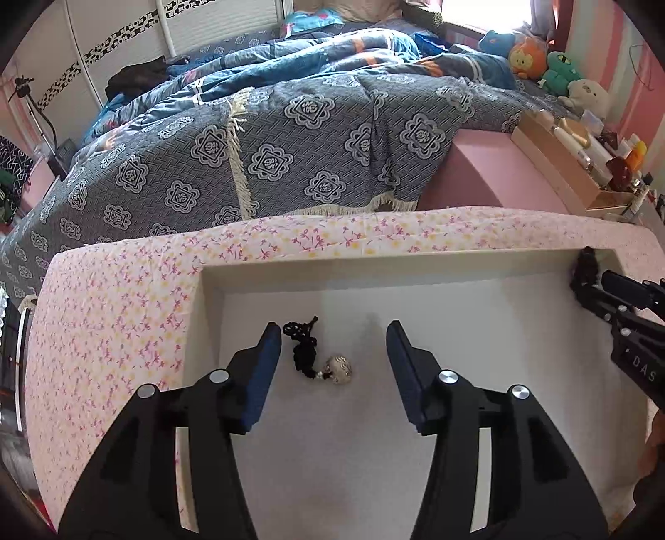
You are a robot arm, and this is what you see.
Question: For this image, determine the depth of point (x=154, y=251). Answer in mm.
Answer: approximately 176 mm

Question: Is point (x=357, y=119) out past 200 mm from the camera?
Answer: yes

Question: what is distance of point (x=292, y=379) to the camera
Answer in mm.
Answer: approximately 125 mm

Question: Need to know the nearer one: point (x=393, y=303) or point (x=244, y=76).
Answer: point (x=393, y=303)

